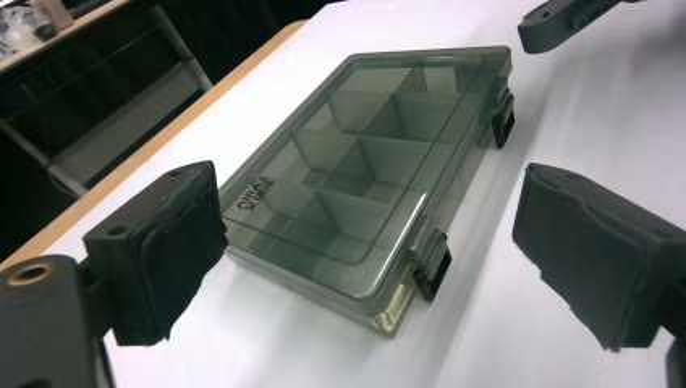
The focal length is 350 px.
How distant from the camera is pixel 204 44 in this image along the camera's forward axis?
205.9cm

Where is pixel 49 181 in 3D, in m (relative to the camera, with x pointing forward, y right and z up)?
(1.440, -1.214, 0.052)

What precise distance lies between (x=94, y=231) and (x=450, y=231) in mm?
175

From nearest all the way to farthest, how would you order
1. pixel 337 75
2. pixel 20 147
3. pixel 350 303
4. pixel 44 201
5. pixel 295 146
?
pixel 350 303
pixel 295 146
pixel 337 75
pixel 20 147
pixel 44 201

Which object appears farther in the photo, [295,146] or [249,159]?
[295,146]

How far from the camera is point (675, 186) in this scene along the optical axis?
177mm

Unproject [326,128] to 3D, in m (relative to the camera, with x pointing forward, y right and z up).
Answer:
(0.293, -0.014, 0.055)

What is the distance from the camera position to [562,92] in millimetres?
255

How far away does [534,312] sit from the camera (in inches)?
6.20

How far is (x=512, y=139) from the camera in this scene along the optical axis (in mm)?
238

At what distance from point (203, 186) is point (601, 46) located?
1.077ft

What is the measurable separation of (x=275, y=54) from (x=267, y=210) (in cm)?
38.8

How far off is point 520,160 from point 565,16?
3.45 inches

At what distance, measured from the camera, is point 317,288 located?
0.158 meters

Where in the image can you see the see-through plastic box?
(368,177)

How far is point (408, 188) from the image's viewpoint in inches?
6.83

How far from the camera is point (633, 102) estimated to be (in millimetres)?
226

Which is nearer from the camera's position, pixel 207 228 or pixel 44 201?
pixel 207 228
